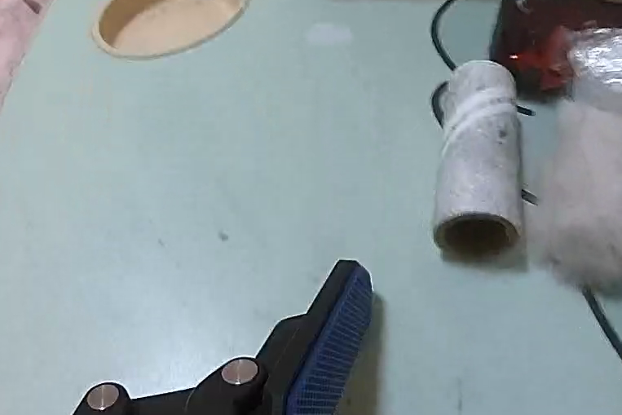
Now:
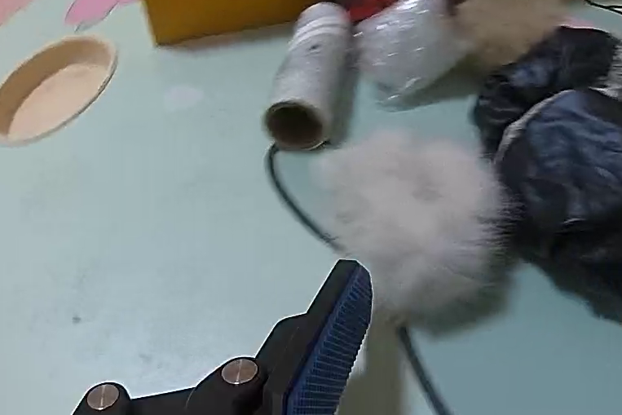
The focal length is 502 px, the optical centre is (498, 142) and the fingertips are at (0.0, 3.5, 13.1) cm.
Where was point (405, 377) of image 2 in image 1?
[586, 323]
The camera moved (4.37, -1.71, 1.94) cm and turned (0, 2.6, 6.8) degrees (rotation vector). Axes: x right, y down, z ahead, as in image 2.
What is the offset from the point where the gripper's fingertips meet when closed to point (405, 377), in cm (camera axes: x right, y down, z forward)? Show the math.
Same point in image 1: (586, 323)
Lens distortion: significant, but it mostly cancels in the depth
Without the rotation = (586, 323) rotated by (0, -2.6, -6.8) degrees = (583, 311)
Shift in x = 583 - 405 = 178 px
Pixels from centre = 583 - 498 = 85 px
Depth = (focal length * move right - pixels from centre * move ahead) / shift = (502 * 4.37 - 85 * 1.94) / 178 = (2193.74 - 164.9) / 178 = 2028.84 / 178 = 11.4 cm
Right of the camera: about -2.3 cm
Down from the camera: about 5.9 cm
Offset = (right, down, depth) - fingertips = (-2.3, 5.9, 11.4) - (0.0, 3.5, 13.1) = (-2.3, 2.4, -1.7) cm
Between the fingers? maybe
